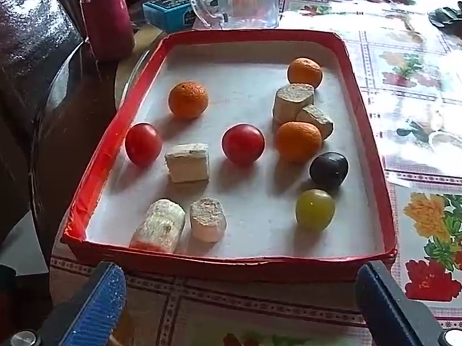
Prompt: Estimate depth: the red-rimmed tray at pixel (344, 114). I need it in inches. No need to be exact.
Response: Close to 13 inches.

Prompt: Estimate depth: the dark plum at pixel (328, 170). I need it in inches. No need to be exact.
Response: Close to 10 inches.

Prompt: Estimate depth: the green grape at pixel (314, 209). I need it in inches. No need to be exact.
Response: Close to 9 inches.

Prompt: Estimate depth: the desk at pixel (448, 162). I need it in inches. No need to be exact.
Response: Close to 11 inches.

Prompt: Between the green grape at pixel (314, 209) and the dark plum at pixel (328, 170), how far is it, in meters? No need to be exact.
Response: Approximately 0.04 meters.

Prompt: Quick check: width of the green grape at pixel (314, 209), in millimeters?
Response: Just about 25 millimeters.

